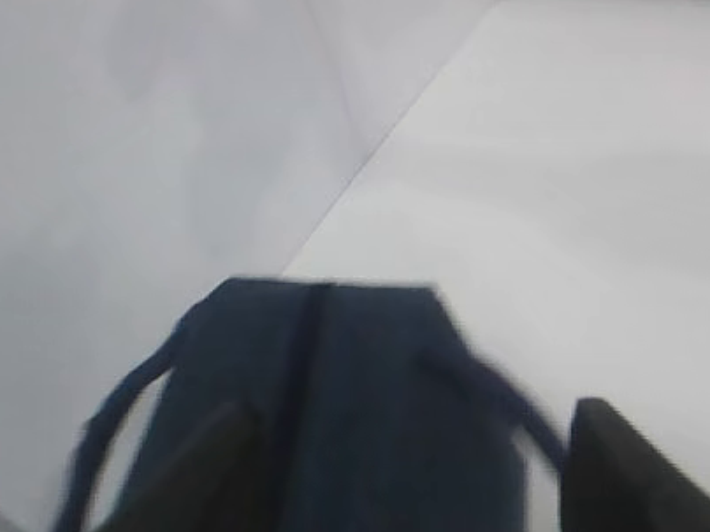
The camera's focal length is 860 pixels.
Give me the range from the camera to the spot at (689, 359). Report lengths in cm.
53.3

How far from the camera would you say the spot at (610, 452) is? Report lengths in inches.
4.0

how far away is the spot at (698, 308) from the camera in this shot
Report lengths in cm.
55.5

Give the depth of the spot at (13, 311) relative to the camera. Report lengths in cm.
45.8

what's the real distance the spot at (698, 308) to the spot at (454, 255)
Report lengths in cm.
17.0

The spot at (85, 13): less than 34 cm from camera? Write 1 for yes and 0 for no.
0

